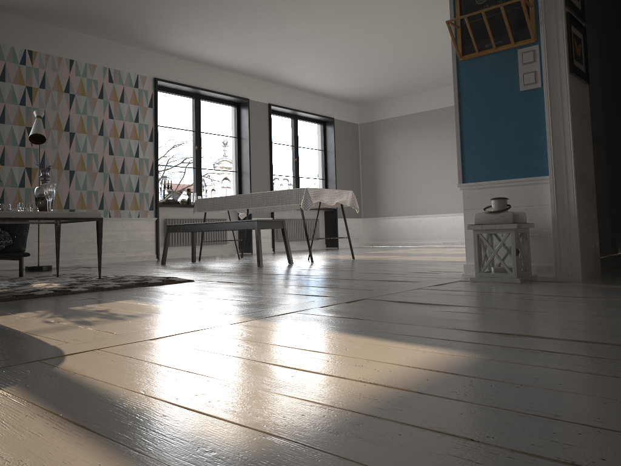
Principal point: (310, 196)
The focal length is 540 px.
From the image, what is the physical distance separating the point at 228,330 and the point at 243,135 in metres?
7.62

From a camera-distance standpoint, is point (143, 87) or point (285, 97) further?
point (285, 97)

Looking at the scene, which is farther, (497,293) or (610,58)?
(610,58)

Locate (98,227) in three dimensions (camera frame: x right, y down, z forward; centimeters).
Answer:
(-154, 22, 390)

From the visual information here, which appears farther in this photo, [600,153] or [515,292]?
[600,153]

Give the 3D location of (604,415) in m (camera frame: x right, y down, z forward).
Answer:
(0.47, 0.35, 0.85)

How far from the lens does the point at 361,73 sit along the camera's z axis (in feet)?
30.0

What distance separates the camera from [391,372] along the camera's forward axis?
1147mm

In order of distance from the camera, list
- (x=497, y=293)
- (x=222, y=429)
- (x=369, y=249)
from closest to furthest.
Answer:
(x=222, y=429)
(x=497, y=293)
(x=369, y=249)

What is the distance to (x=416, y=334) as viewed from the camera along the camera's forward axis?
156 cm

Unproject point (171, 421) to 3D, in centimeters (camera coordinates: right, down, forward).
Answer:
(-23, 37, 89)

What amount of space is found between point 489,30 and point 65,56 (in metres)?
5.54

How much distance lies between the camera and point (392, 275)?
371cm

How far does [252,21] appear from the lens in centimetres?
678

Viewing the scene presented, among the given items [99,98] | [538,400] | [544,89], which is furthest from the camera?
[99,98]

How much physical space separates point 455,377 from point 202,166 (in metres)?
46.8

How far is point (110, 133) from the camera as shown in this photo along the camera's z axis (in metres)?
7.20

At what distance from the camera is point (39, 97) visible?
6.54 metres

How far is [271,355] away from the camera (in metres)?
1.35

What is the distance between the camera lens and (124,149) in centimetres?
735

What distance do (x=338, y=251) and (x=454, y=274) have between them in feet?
17.3

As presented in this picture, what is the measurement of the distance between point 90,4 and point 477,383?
6.37m

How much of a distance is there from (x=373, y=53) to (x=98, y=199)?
4470mm
